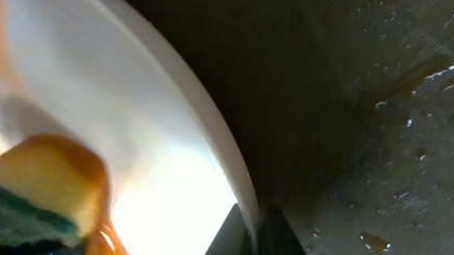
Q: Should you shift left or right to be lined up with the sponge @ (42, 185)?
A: left
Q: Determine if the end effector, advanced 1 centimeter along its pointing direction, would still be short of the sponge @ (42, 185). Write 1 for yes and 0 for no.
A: 1
